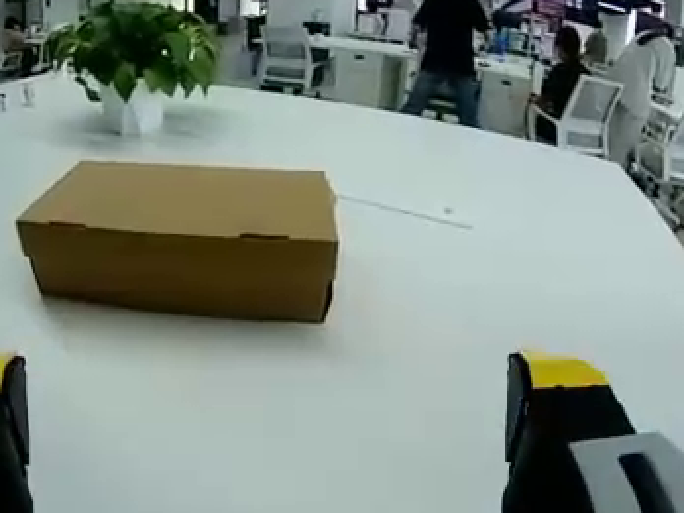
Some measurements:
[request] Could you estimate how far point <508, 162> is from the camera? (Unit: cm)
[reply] 85.6 centimeters
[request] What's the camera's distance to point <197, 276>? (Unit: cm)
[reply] 34.5 centimeters
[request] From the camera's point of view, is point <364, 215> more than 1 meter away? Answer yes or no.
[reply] no
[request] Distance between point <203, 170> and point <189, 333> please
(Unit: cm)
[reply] 18.8 centimeters
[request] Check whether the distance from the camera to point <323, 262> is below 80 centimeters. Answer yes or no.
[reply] yes
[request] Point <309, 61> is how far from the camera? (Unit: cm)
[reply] 317.7 centimeters
